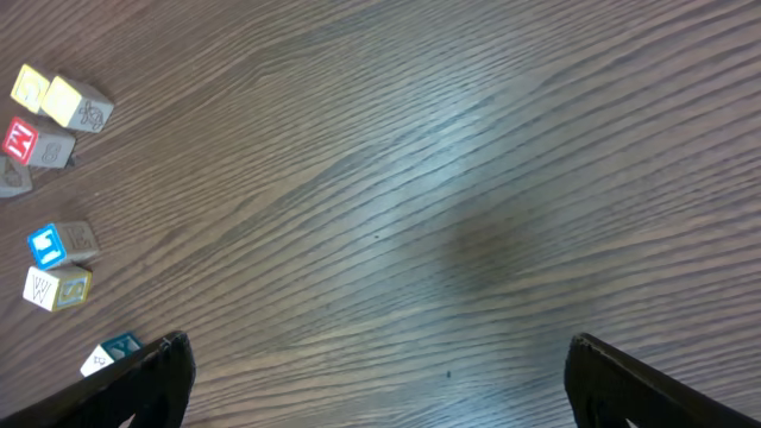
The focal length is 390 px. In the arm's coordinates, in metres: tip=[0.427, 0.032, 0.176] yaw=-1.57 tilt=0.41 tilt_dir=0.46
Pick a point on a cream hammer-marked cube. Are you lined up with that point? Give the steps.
Cream hammer-marked cube: pixel (56, 289)
Going straight down, the gripper lands at: (426, 247)
Gap right in the image ~ -0.295 m
Gap up in the image ~ -0.043 m
Image right, in the arm's axes = (cos(yaw), sin(yaw)) = (cos(-1.57), sin(-1.57)) = (0.001, -1.000)
Image up, in the arm's axes = (-sin(yaw), cos(yaw)) = (1.000, 0.001)
Move = gap right * image right + gap up * image up = -0.295 * (0.001, -1.000) + (-0.043) * (1.000, 0.001) = (-0.043, 0.295) m
New position = tip + move = (0.427, 0.032) + (-0.043, 0.295) = (0.384, 0.327) m
Distance to move = sqrt((-0.043)**2 + 0.295**2) = 0.298 m
Lined up (within 0.02 m)? 0.298 >= 0.02, so no
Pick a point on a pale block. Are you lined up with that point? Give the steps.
Pale block: pixel (38, 143)
Going straight down, the gripper lands at: (426, 247)
Gap right in the image ~ -0.310 m
Gap up in the image ~ 0.075 m
Image right, in the arm's axes = (cos(yaw), sin(yaw)) = (cos(-1.57), sin(-1.57)) = (0.001, -1.000)
Image up, in the arm's axes = (-sin(yaw), cos(yaw)) = (1.000, 0.001)
Move = gap right * image right + gap up * image up = -0.310 * (0.001, -1.000) + 0.075 * (1.000, 0.001) = (0.075, 0.310) m
New position = tip + move = (0.427, 0.032) + (0.075, 0.310) = (0.502, 0.342) m
Distance to move = sqrt(0.075**2 + 0.310**2) = 0.319 m
Lined up (within 0.02 m)? 0.319 >= 0.02, so no
